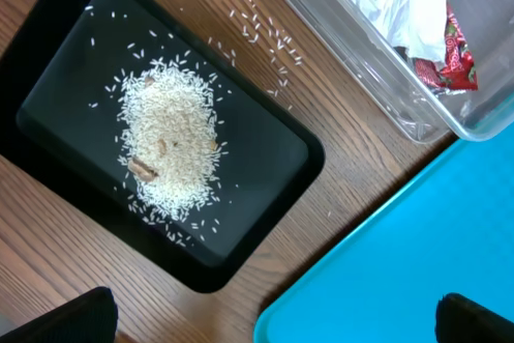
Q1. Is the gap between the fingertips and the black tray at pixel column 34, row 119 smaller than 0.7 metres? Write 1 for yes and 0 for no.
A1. 1

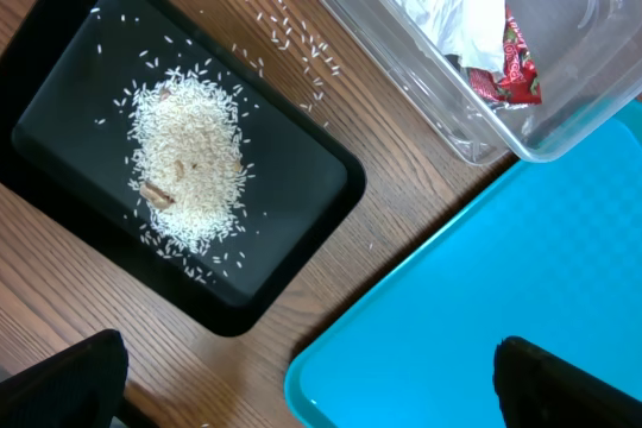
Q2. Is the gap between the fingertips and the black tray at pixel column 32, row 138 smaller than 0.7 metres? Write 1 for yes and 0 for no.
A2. 1

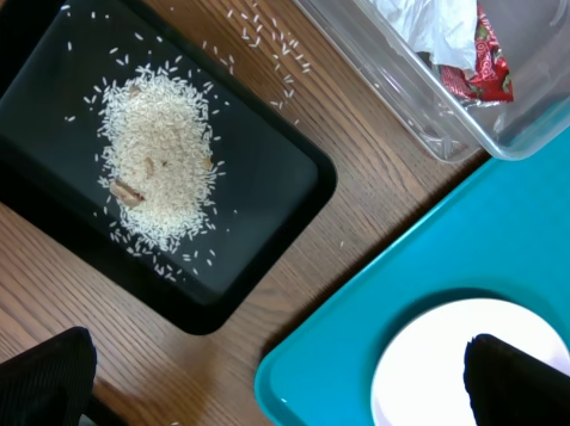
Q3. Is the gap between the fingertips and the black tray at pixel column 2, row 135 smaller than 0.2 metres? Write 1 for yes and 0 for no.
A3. 0

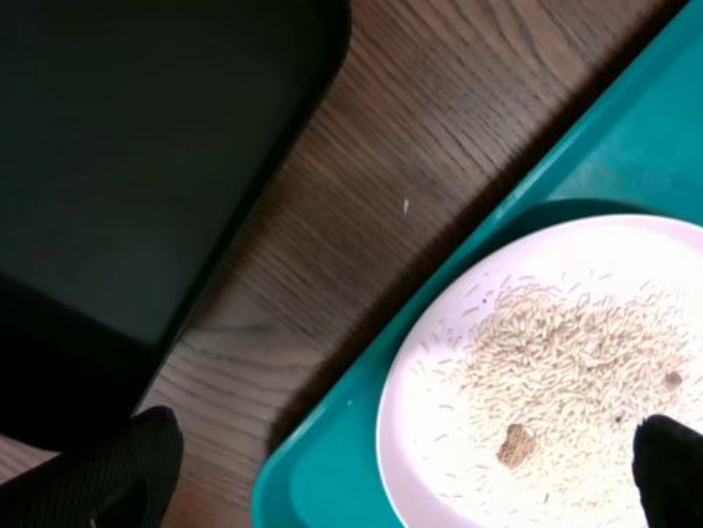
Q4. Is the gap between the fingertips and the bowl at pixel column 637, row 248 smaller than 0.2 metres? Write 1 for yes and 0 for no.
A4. 1

